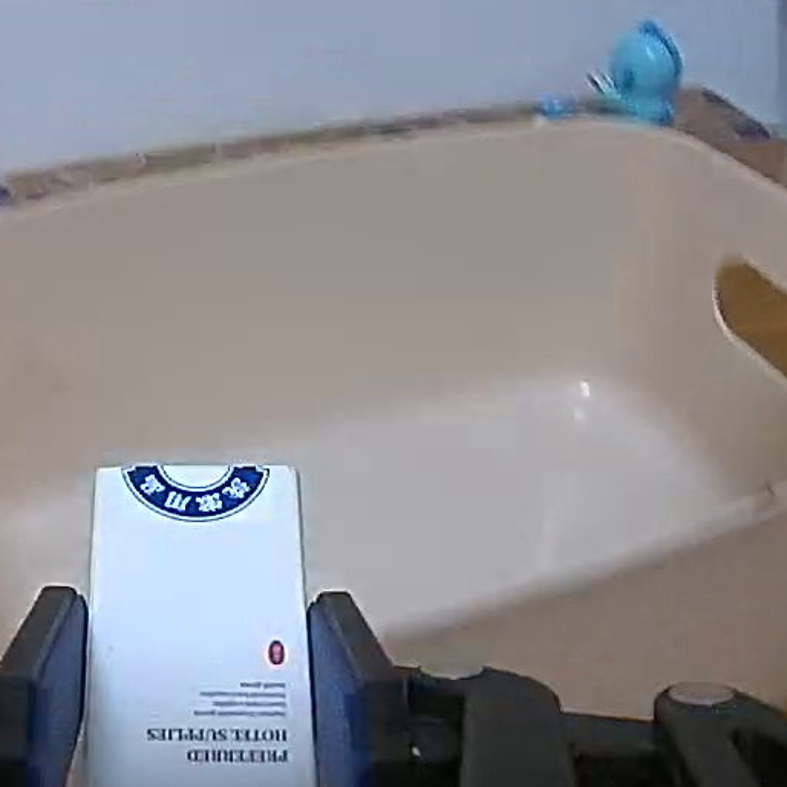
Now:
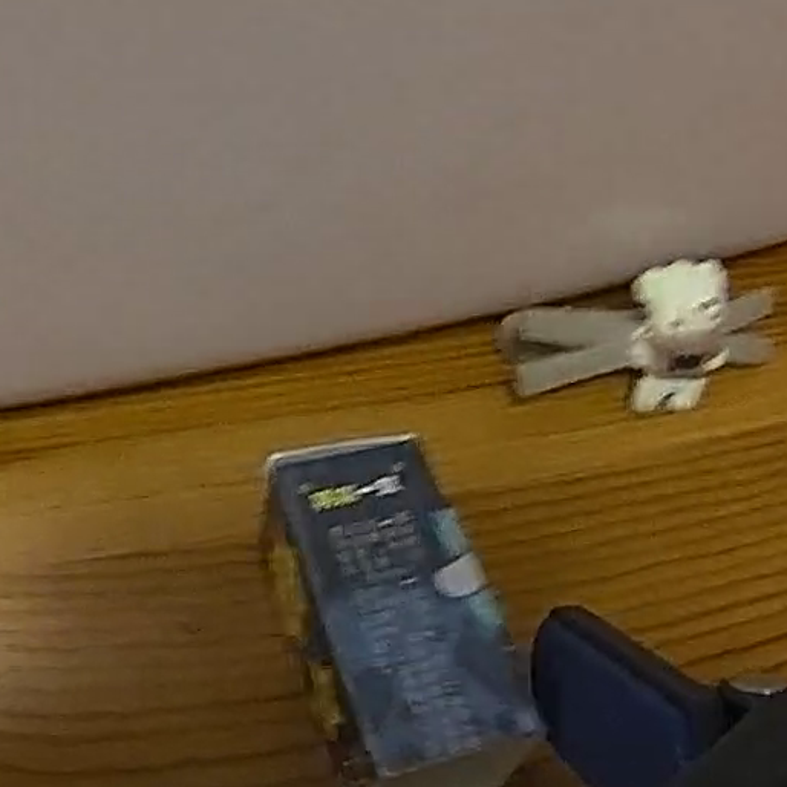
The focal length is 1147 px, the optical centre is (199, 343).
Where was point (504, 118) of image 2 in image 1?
[632, 700]
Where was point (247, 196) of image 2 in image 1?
hidden
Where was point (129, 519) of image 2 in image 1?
out of view
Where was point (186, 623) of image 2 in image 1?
out of view
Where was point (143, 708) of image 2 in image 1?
out of view
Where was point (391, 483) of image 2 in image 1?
out of view
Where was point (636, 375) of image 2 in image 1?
out of view
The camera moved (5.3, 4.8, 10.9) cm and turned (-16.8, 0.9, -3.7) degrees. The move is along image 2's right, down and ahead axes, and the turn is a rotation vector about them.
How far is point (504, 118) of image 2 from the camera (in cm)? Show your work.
Same point in image 1: (632, 700)
Lens distortion: too large to triangulate
Depth by eye: about 16.0 cm
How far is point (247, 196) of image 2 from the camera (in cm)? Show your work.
Same point in image 1: hidden, so can't triangulate
Depth by eye: about 15.9 cm
